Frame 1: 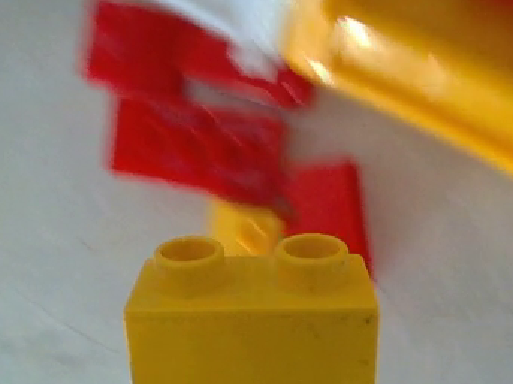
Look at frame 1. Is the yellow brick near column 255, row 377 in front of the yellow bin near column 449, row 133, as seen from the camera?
Yep
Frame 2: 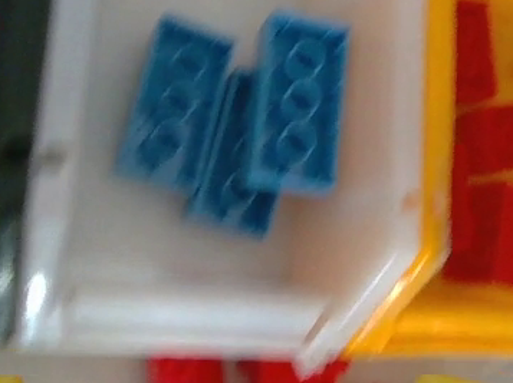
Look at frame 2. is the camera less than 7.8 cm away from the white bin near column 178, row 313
Nope
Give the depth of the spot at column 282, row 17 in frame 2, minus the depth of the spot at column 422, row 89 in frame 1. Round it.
4 cm
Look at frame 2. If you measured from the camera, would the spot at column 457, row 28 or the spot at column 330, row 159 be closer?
The spot at column 330, row 159
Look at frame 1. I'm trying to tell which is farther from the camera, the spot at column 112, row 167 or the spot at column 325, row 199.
The spot at column 112, row 167
